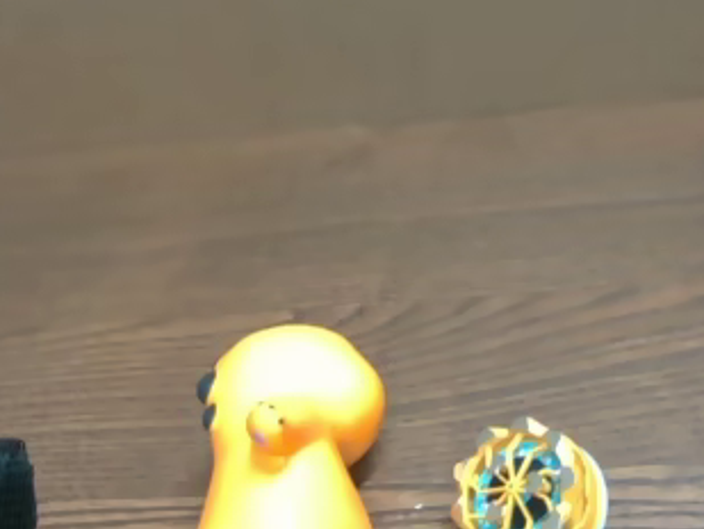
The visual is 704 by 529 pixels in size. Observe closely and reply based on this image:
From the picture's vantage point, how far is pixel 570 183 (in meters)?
0.483

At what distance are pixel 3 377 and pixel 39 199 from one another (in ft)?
0.698

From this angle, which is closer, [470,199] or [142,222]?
[470,199]

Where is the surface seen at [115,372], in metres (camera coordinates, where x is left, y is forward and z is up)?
(0.119, 0.387, -0.054)

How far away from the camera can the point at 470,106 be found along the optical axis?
593 millimetres

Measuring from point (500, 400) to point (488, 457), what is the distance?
2.65 inches

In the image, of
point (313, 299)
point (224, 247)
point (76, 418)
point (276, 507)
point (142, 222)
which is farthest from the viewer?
point (142, 222)

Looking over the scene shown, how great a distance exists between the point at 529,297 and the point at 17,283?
1.028 ft

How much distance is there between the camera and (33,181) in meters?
0.603

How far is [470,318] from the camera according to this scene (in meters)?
0.382

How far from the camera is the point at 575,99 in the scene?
0.582 metres

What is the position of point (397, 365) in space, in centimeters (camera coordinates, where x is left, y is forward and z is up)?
(-2.3, 36.0, -4.8)

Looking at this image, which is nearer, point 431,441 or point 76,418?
point 431,441

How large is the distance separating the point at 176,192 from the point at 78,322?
0.149 meters

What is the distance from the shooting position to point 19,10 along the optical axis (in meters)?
0.579

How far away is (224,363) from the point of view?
29.5cm

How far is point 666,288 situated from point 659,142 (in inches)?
7.04

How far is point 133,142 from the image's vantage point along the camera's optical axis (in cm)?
63.5

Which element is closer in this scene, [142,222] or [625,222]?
[625,222]

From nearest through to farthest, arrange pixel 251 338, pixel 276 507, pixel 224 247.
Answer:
pixel 276 507
pixel 251 338
pixel 224 247

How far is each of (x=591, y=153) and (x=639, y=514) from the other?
0.986 feet

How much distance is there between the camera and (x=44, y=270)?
0.483m

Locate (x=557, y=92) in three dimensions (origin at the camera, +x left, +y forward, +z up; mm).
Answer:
(-166, 581, 139)
